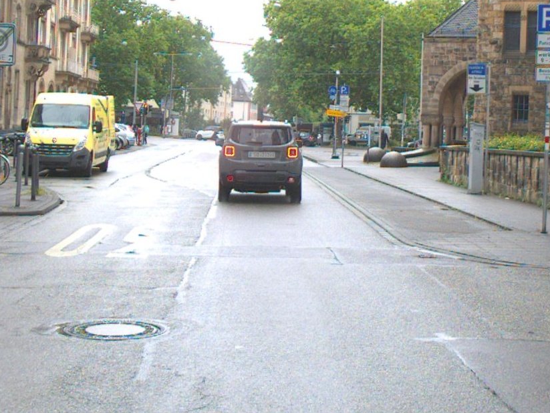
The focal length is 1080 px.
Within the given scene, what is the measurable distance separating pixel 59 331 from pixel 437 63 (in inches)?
2184

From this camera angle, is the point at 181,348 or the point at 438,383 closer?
the point at 438,383

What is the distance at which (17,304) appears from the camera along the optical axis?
9.54 m

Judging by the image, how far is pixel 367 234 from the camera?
16.6 m

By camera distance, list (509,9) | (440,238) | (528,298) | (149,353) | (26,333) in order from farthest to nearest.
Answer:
(509,9), (440,238), (528,298), (26,333), (149,353)

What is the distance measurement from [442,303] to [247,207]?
1237 cm

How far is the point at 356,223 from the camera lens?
1838 cm

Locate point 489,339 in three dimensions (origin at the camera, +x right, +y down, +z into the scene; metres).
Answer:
(1.57, 0.92, 8.00)

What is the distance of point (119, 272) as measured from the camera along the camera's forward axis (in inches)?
469

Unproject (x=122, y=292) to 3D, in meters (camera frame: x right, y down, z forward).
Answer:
(-1.45, 0.77, 10.36)

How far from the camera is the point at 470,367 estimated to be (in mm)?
7022

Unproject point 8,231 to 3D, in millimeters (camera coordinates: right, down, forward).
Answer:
(-3920, 351, 15903)

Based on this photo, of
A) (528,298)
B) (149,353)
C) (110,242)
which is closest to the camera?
(149,353)

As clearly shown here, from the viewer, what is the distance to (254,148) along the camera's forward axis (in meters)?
22.2

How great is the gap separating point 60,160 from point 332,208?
1217cm

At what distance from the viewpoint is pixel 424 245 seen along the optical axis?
15.0 meters

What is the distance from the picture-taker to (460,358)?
734cm

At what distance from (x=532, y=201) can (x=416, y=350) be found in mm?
17008

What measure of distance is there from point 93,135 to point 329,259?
20.5m

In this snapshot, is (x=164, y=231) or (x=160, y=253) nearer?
(x=160, y=253)

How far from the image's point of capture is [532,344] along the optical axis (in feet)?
26.0

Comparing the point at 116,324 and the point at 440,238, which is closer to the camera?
the point at 116,324

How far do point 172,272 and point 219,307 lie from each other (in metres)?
2.67
